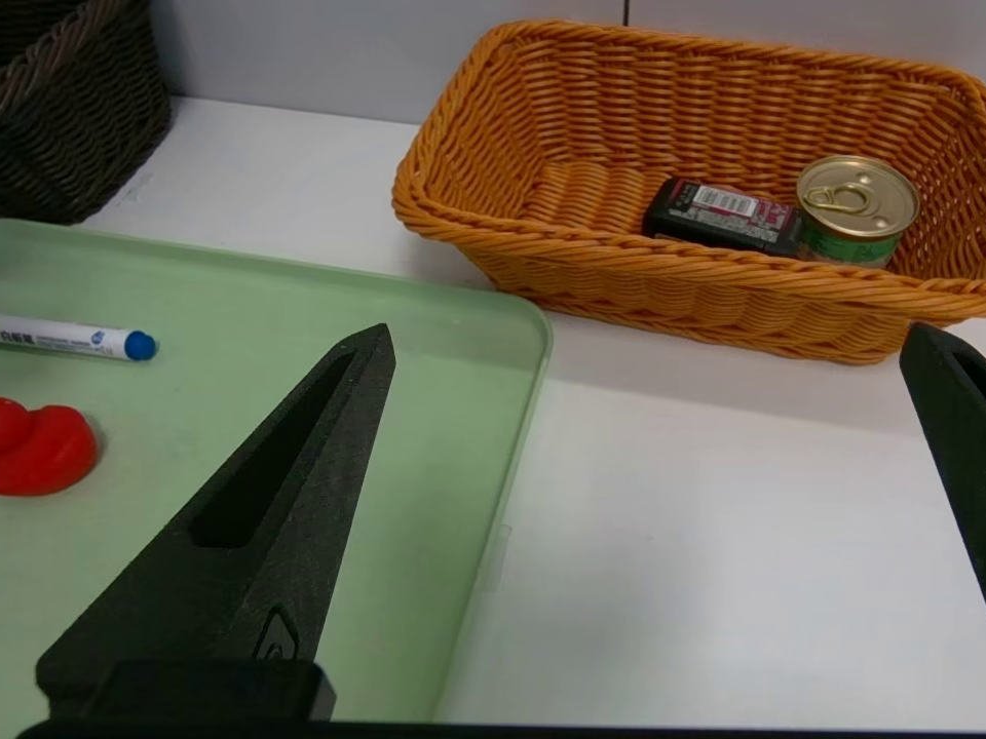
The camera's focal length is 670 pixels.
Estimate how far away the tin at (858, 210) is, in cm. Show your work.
Physical size ~ 6.2 cm
Opposite edges: (799, 203), (916, 218)
Size in pixels = sqrt((916 - 799)**2 + (218 - 203)**2) = 118 px
Depth = focal length * physical size / size in pixels = 670 * 6.2 / 118 = 35.2 cm
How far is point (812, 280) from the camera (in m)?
0.278
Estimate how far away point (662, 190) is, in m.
0.362
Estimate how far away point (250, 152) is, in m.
0.472
